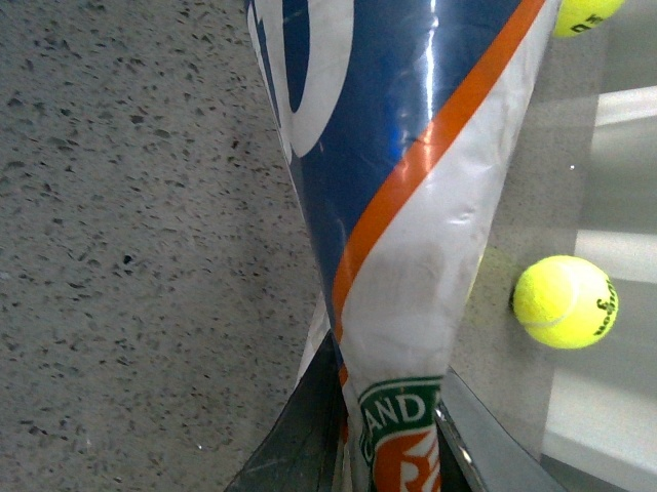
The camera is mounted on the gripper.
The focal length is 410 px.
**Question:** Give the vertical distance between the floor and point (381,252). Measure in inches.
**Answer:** 3.6

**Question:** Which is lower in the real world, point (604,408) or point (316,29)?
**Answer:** point (604,408)

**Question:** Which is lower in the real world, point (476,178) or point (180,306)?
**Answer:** point (180,306)

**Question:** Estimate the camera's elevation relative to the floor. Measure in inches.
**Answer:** 5.2

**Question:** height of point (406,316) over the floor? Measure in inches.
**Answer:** 3.7

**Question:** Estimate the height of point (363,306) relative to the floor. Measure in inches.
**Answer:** 3.5

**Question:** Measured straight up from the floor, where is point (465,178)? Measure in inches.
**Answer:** 3.9

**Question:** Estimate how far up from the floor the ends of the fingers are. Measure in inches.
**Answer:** 2.6

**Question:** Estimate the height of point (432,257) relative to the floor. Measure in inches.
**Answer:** 3.8

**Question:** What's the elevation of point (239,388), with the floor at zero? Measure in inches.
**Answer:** 0.0

